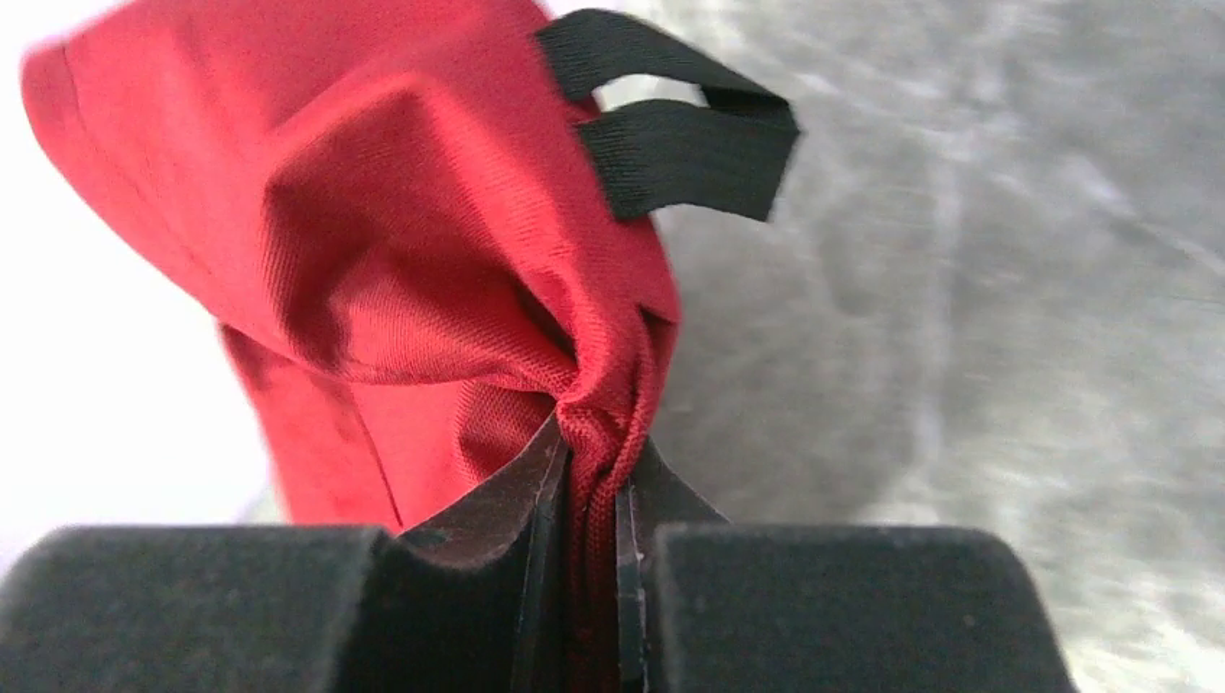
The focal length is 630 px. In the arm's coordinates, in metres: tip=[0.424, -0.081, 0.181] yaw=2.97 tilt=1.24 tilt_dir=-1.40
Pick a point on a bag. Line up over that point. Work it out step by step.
Bag: at (384, 223)
Where the gripper would land: (896, 452)
Gap right in the image ≈ -0.005 m
Gap up in the image ≈ 0.037 m
Image right, in the arm's axes = (cos(yaw), sin(yaw)) = (cos(2.97), sin(2.97)) = (-0.985, 0.171)
Image up, in the arm's axes = (-sin(yaw), cos(yaw)) = (-0.171, -0.985)
Move = gap right × image right + gap up × image up = -0.005 × (-0.985, 0.171) + 0.037 × (-0.171, -0.985) = (-0.001, -0.037) m
Target = tip + move = (0.424, -0.081) + (-0.001, -0.037) = (0.423, -0.118) m
Length of the move = √((-0.001)² + (-0.037)²) = 0.037 m
Lined up to begin with (within 0.02 m)? 0.037 ≥ 0.02, so no
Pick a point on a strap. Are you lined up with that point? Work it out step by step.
Strap: at (682, 152)
Where the gripper would land: (896, 452)
Gap right in the image ≈ 0.038 m (measured parallel to the ground, though from here the point appears left of the landing spot)
Gap up in the image ≈ 0.051 m
Image right, in the arm's axes = (cos(yaw), sin(yaw)) = (cos(2.97), sin(2.97)) = (-0.985, 0.171)
Image up, in the arm's axes = (-sin(yaw), cos(yaw)) = (-0.171, -0.985)
Move = gap right × image right + gap up × image up = 0.038 × (-0.985, 0.171) + 0.051 × (-0.171, -0.985) = (-0.046, -0.044) m
Target = tip + move = (0.424, -0.081) + (-0.046, -0.044) = (0.378, -0.125) m
Length of the move = √((-0.046)² + (-0.044)²) = 0.064 m
Lined up (within 0.02 m)? 0.064 ≥ 0.02, so no
